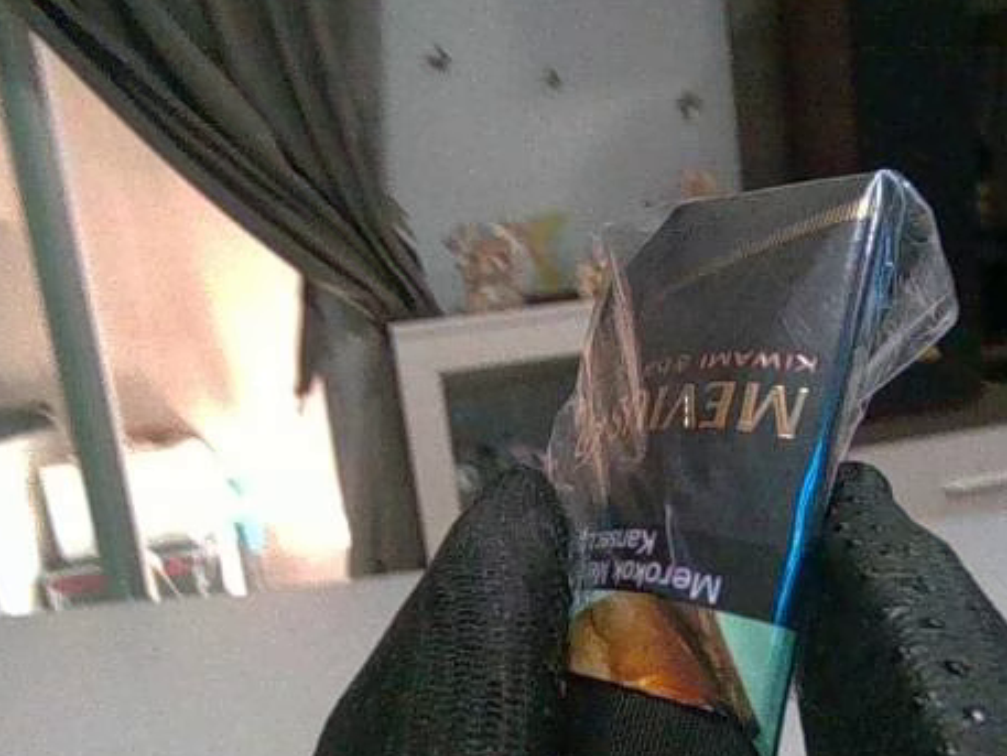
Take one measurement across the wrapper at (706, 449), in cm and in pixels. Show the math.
Actual size ≈ 5.7 cm
Endpoints: (612, 682), (816, 182)
Size in pixels = √((816 − 612)² + (682 − 182)²) = 540 px
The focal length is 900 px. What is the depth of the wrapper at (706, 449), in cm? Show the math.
Depth = focal length × actual size ÷ size in pixels = 900 × 5.7 ÷ 540 = 9.5 cm
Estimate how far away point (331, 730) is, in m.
0.066
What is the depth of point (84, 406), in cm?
132.3
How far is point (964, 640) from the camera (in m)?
0.067
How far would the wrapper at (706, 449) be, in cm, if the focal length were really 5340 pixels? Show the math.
Depth = focal length × actual size ÷ size in pixels = 5340 × 5.7 ÷ 540 = 56.4 cm
